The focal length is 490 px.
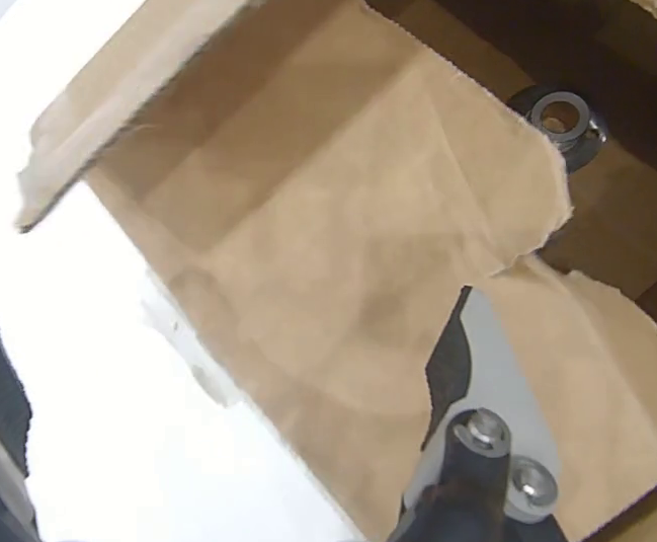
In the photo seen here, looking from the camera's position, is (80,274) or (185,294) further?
(80,274)

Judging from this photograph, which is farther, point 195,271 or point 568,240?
point 568,240

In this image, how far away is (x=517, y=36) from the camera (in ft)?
1.070

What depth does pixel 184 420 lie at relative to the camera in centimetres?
32.5

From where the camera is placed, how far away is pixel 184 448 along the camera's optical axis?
323 mm

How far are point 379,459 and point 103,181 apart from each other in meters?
0.140

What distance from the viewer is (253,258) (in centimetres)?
16.6

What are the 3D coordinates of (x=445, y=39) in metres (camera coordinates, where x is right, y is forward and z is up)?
(0.075, 0.332, 0.150)

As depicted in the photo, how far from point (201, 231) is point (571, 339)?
0.118 meters

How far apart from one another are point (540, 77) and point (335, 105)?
0.206 m

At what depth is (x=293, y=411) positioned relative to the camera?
0.159 meters

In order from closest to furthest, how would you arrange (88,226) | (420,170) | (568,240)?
(420,170) → (568,240) → (88,226)

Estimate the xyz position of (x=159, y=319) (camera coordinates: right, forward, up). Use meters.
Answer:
(-0.121, 0.336, -0.036)

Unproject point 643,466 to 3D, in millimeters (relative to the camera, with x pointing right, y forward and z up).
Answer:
(84, 146, -52)

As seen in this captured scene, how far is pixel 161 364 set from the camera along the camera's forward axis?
33.2 cm

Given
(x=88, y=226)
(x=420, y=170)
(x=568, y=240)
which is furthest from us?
(x=88, y=226)

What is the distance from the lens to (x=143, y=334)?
33.6 cm

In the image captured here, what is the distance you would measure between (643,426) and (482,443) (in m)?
0.081

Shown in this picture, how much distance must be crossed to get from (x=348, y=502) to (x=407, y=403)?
36mm

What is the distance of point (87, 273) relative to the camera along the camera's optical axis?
0.347m

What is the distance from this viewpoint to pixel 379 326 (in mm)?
158

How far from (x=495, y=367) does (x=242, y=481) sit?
256 millimetres
